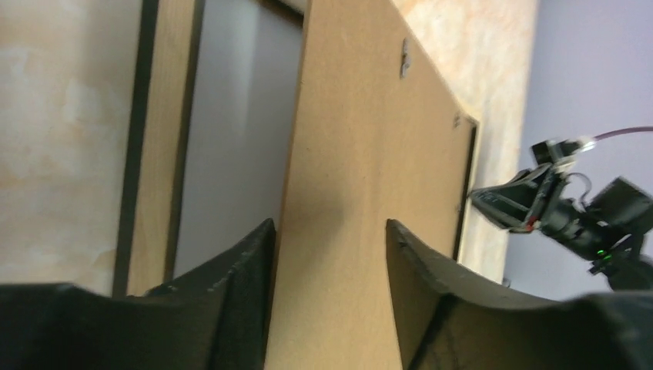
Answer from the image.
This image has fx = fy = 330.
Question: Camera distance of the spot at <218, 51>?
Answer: 182 mm

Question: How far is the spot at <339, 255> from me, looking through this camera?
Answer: 165 mm

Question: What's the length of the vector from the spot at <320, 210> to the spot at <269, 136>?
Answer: 91 mm

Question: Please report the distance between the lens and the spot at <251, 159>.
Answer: 208 mm

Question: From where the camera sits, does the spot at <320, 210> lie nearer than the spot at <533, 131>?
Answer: yes

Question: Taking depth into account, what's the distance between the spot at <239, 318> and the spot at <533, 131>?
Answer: 860 mm

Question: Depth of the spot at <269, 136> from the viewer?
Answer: 217 mm

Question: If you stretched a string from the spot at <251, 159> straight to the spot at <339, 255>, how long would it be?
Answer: 86 mm

